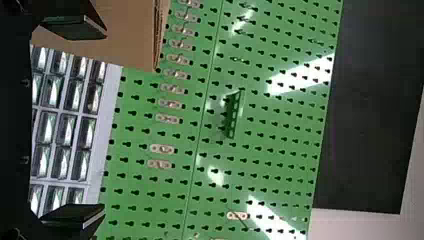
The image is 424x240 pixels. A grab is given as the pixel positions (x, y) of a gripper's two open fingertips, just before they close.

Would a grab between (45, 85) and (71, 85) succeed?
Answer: Yes

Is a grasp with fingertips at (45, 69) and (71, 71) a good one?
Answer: No

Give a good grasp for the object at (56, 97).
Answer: [[49, 91], [65, 93]]

